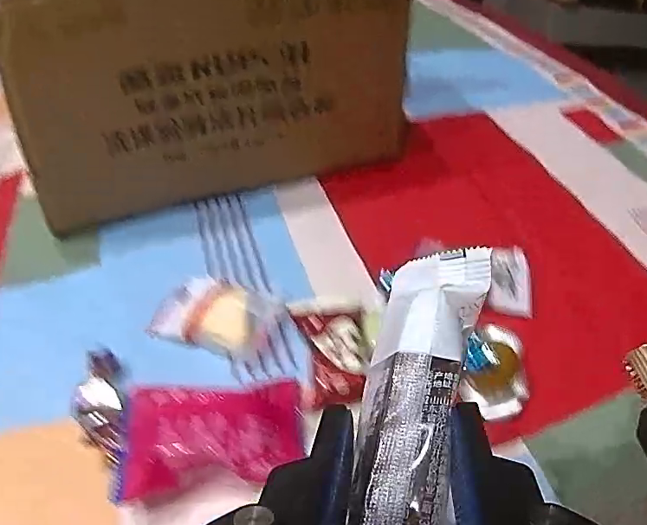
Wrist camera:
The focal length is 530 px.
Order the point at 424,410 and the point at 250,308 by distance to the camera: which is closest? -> The point at 424,410, by the look of it.
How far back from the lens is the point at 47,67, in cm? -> Depth: 23.6cm.
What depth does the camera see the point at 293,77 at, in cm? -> Maybe 28.8cm.
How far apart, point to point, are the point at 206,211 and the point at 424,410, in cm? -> Around 24.1cm.
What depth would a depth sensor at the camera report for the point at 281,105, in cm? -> The camera is 29.8cm from the point at 281,105.
